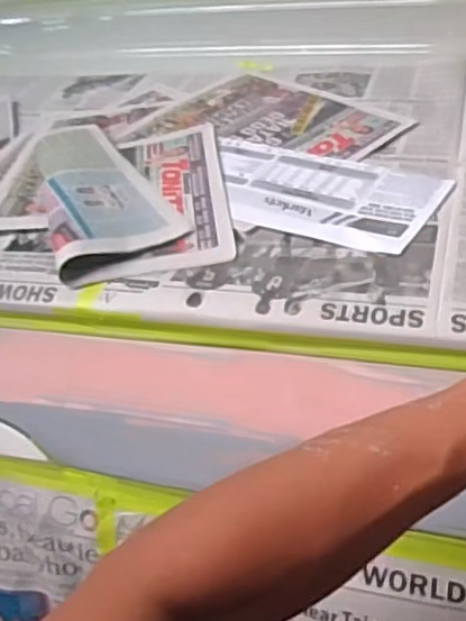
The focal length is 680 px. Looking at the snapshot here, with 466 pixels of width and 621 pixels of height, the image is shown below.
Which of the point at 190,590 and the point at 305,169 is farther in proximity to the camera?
the point at 305,169

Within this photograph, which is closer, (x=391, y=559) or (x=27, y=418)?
(x=391, y=559)

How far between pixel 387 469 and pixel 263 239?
0.37 m

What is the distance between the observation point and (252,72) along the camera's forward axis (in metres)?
1.00

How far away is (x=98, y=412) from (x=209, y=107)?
487mm

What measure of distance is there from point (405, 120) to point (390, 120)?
20mm

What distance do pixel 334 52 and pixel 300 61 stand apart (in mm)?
61

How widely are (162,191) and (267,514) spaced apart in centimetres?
50.6

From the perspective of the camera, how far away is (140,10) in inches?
54.55

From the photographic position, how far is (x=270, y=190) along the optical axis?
73.5 cm

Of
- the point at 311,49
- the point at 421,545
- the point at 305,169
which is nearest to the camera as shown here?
the point at 421,545

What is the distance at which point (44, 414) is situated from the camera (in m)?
0.64

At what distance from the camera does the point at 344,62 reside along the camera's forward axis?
0.99 metres

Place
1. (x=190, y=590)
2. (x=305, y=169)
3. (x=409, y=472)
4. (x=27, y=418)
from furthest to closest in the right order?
(x=305, y=169) > (x=27, y=418) > (x=409, y=472) > (x=190, y=590)

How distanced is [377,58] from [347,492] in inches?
32.35

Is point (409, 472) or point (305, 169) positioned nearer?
point (409, 472)

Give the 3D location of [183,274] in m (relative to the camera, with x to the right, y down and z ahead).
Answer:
(-0.045, -0.035, 0.647)

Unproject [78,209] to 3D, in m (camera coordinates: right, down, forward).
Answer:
(-0.160, -0.107, 0.721)

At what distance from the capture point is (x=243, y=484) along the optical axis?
339mm

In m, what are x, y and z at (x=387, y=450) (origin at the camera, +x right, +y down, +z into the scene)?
(0.081, 0.072, 0.347)

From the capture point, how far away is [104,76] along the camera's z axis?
43.10 inches

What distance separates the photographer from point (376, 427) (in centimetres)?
36.0

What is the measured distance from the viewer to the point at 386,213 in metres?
0.66
